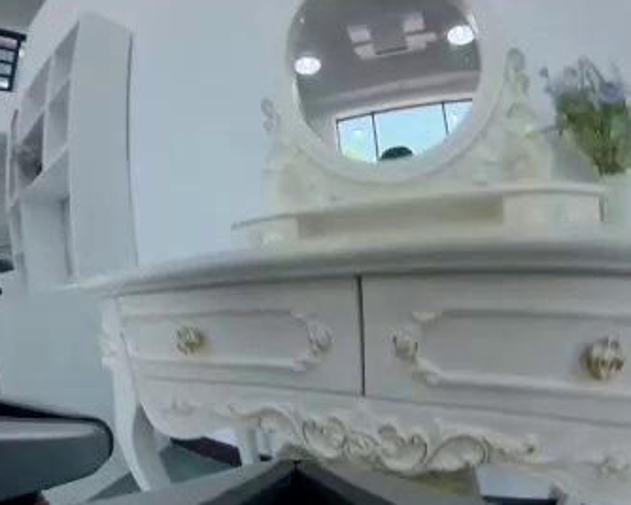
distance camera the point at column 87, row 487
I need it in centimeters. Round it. 60
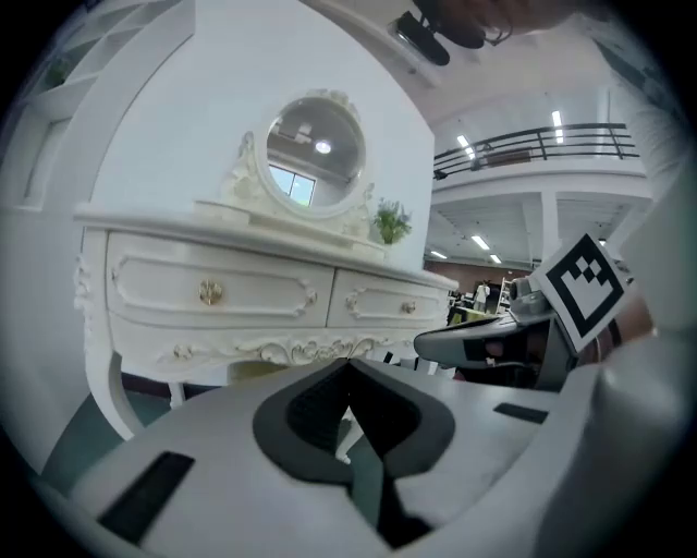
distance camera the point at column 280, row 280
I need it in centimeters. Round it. 25
